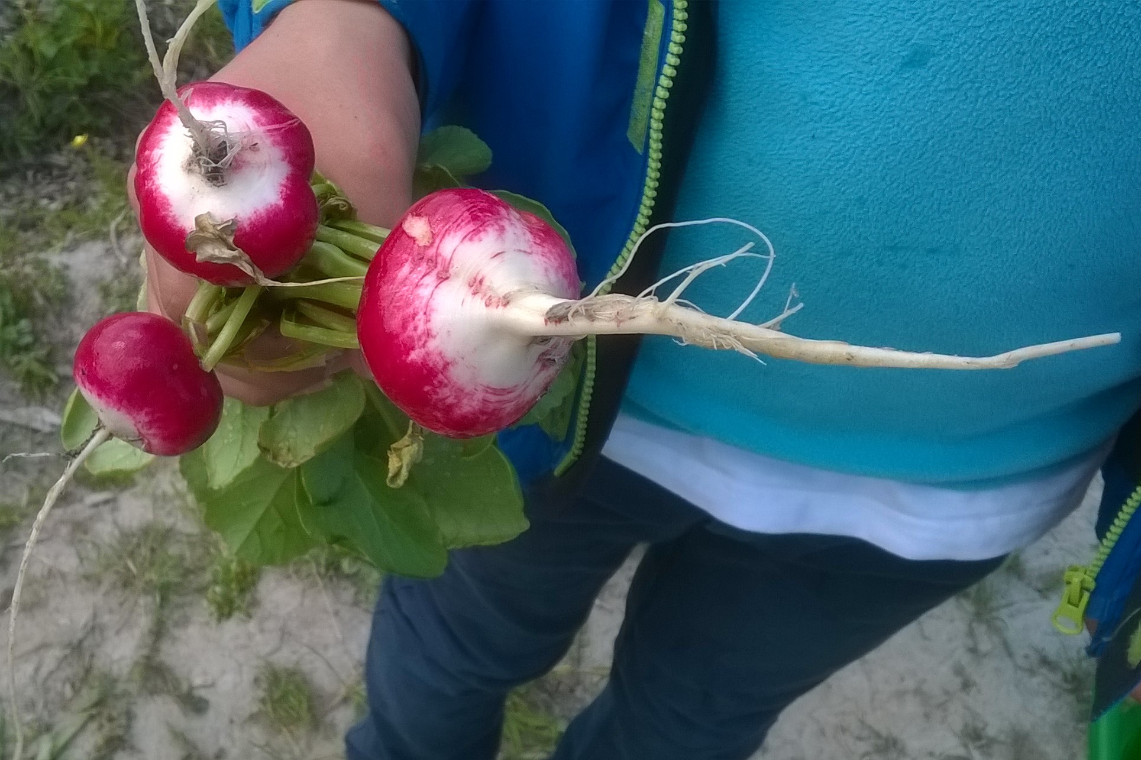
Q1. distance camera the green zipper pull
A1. 52.9 cm

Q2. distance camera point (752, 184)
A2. 42.3 cm

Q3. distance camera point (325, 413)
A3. 43.1 cm

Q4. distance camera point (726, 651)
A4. 58.8 cm

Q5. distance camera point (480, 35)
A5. 44.0 cm

